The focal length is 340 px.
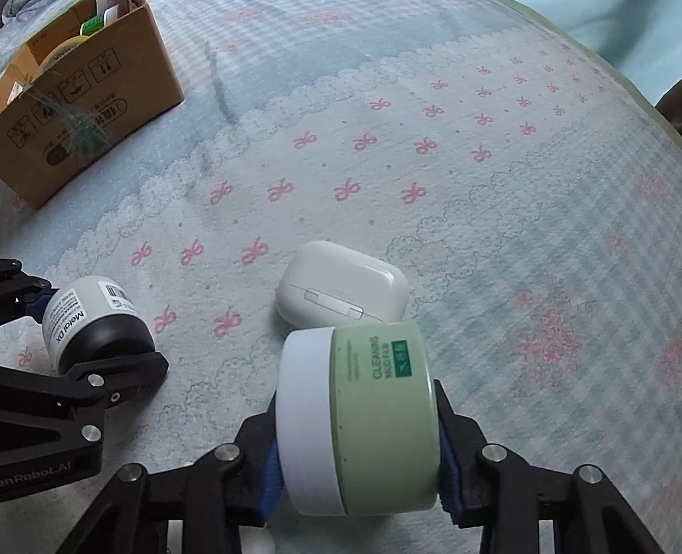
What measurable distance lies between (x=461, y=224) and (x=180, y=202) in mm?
152

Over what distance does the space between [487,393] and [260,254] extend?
120 mm

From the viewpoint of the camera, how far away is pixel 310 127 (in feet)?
0.621

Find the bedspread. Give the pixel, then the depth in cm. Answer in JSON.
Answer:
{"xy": [466, 176], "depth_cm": 17.3}

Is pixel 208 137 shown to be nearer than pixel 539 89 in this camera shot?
Yes

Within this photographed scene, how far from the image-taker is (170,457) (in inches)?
4.67

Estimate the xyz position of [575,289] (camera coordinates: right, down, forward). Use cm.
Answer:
(12.2, 0.5, 14.5)

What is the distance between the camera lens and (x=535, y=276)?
0.148 metres

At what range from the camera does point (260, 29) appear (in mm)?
256

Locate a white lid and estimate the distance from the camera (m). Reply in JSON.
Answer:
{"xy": [309, 422], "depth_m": 0.078}

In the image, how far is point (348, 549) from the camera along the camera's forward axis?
101 mm

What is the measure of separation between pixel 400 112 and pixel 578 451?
8.50 inches

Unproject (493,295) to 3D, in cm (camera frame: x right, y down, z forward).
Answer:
(7.1, 0.8, 14.5)

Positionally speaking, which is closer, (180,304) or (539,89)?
(180,304)

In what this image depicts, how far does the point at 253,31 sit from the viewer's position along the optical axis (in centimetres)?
25.4

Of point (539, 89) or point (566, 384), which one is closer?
point (566, 384)

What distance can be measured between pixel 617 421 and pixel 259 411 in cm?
17.5

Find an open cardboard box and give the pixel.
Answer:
(84, 94)

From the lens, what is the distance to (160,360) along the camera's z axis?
12.1 centimetres

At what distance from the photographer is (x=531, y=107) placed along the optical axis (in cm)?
20.5
